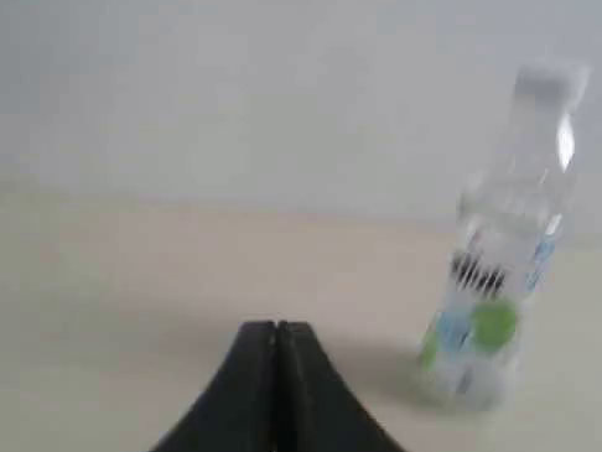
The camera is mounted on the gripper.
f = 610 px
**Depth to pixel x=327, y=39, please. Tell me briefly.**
By my estimate, pixel x=327, y=39 is 61.9 centimeters from the camera.

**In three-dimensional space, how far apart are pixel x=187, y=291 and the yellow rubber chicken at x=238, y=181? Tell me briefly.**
I can't see the yellow rubber chicken here.

